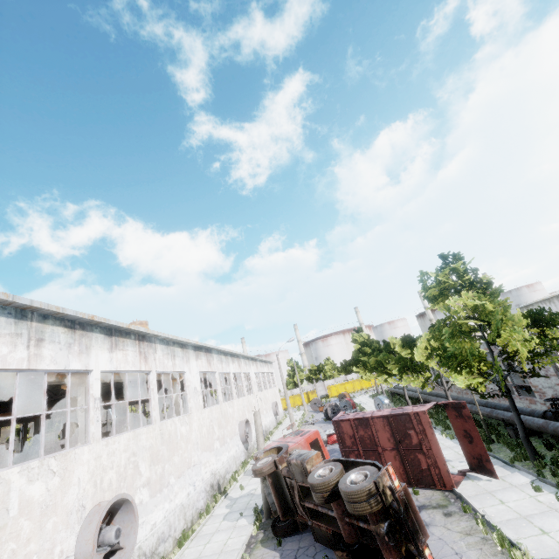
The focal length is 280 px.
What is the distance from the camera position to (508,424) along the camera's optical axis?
15.6 m

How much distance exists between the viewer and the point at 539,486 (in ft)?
33.1

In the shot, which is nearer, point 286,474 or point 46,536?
point 46,536

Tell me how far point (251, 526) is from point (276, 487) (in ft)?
8.19

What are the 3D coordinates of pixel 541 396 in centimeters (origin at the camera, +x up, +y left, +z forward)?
(-713, -1600, 1709)

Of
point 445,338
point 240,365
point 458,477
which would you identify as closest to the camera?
point 458,477

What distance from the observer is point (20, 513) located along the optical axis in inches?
293

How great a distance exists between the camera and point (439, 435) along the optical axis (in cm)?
1908

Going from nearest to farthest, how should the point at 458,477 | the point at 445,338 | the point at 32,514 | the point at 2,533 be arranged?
1. the point at 2,533
2. the point at 32,514
3. the point at 458,477
4. the point at 445,338

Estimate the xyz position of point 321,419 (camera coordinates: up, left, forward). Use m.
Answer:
(-19.08, -5.76, 38.03)

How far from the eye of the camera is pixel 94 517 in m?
9.07

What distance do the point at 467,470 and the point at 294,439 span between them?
26.0 feet

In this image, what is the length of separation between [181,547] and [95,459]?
21.6 ft

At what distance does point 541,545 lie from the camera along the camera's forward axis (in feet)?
25.3

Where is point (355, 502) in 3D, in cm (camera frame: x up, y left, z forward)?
(-613, -208, 768)

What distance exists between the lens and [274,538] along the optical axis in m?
11.6

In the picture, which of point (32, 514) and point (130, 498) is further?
point (130, 498)

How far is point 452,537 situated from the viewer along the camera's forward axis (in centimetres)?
893

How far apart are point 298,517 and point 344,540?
2976mm

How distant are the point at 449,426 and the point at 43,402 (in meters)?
23.1

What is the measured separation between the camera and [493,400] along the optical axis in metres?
22.1

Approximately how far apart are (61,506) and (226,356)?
767 inches

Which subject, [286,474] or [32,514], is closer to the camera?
[32,514]
